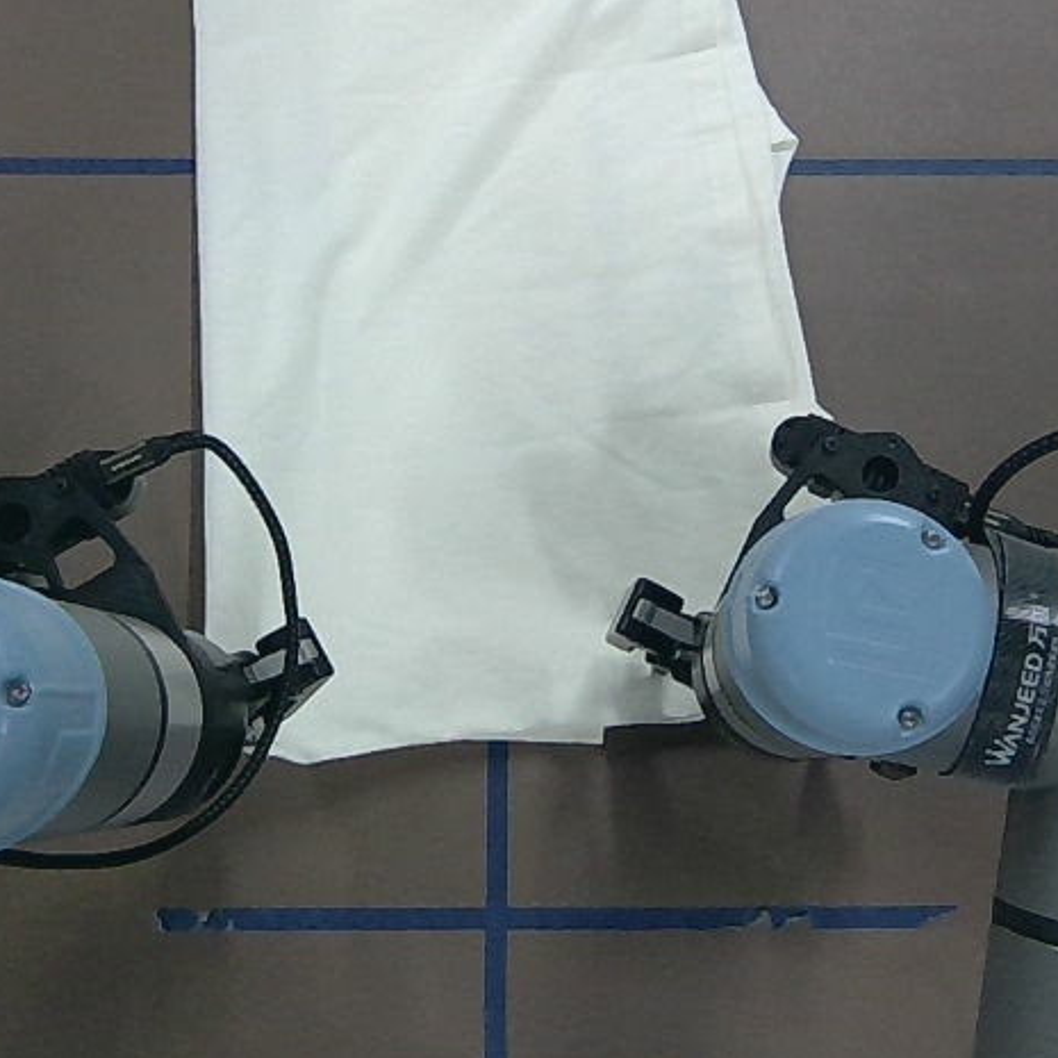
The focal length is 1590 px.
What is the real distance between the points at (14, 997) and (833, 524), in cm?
49.0
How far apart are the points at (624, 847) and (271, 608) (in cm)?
21.2
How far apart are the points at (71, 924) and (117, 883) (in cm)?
2.7
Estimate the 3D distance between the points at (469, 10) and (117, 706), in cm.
54.4
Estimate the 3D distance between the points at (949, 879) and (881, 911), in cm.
3.6
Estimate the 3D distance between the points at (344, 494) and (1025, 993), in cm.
43.1
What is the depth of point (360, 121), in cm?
89.4
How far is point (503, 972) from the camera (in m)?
0.753
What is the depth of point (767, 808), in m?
0.781
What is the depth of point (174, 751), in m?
0.532
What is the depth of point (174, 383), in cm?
85.3
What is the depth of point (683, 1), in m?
0.925
